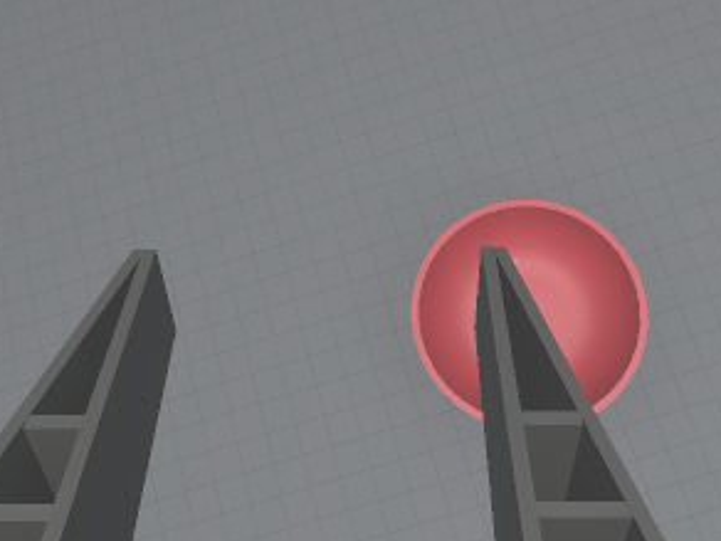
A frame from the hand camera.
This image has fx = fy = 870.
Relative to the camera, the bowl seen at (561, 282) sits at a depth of 37.5 centimeters.
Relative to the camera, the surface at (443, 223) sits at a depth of 39.2 centimeters.
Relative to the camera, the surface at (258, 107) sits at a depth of 41.7 centimeters.
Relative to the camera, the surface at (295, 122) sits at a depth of 41.3 centimeters.
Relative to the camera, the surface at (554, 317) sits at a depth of 37.2 centimeters.
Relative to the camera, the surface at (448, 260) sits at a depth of 37.2 centimeters.
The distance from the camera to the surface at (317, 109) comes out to 41.3 centimeters.
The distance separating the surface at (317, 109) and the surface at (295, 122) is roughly 1.2 centimeters.
